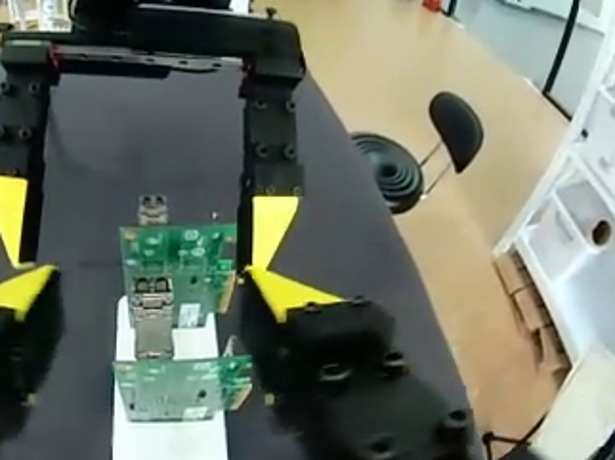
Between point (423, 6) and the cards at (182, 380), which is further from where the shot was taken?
point (423, 6)
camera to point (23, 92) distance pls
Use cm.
13.1 centimeters
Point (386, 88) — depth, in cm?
233.0 centimeters
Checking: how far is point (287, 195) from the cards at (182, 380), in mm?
100 millimeters
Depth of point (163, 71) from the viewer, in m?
0.165 meters
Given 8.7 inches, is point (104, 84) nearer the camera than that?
nope
